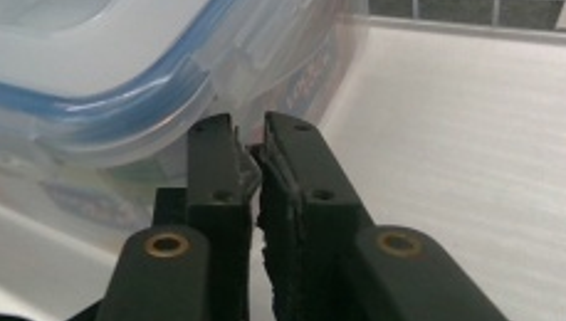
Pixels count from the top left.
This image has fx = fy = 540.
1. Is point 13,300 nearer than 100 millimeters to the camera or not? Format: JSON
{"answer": false}
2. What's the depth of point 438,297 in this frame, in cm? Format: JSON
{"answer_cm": 6.5}
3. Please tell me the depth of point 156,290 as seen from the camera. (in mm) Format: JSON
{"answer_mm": 62}
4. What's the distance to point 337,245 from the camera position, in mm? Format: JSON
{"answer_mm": 79}
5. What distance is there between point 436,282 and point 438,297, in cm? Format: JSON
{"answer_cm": 0.3}
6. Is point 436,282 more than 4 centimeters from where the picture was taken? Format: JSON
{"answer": true}
